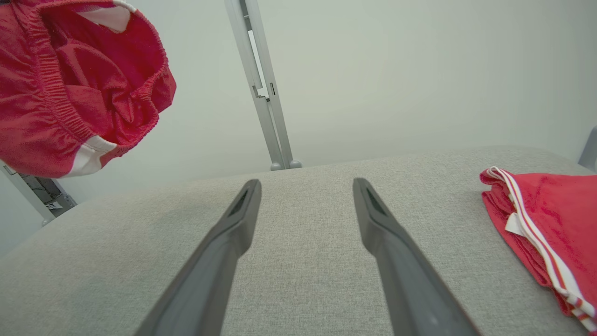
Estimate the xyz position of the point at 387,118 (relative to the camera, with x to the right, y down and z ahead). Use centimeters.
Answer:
(26.5, -14.5, 67.6)

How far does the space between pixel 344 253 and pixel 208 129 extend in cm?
65.0

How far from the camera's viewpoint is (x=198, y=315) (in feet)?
0.177

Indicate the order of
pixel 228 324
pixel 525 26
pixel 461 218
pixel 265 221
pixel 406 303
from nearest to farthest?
pixel 406 303, pixel 228 324, pixel 461 218, pixel 265 221, pixel 525 26

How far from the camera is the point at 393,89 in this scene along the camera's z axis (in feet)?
2.082

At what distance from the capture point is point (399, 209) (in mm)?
302

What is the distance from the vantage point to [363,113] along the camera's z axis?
2.222 ft

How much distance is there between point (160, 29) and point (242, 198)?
755 millimetres

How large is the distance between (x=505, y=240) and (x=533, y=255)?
0.030 meters

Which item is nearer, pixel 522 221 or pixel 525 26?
pixel 522 221

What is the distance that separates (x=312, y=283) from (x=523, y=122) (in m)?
0.789

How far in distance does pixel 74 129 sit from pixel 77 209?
472mm

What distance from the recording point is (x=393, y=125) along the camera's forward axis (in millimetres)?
685

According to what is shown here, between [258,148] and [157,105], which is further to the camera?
[258,148]

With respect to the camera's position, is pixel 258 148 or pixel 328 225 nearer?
pixel 328 225

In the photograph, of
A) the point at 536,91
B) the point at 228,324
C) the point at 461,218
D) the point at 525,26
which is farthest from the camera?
the point at 536,91

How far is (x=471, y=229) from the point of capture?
0.254 meters

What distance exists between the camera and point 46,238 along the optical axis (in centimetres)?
43.1

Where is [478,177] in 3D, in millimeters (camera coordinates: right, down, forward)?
(267, 14, 333)

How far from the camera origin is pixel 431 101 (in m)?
0.638

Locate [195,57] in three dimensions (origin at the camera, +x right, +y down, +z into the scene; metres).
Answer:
(-0.292, -0.318, 0.654)

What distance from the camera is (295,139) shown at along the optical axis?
2.452 ft

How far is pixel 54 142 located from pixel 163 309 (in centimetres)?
23.9
